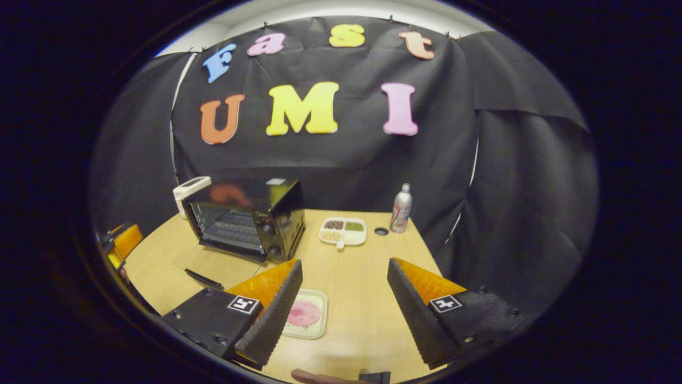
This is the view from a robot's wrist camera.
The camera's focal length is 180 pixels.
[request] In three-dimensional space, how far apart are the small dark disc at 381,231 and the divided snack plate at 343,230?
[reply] 14.8 cm
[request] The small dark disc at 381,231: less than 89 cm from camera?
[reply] yes
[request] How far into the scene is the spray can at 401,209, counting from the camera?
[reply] 58.8 cm
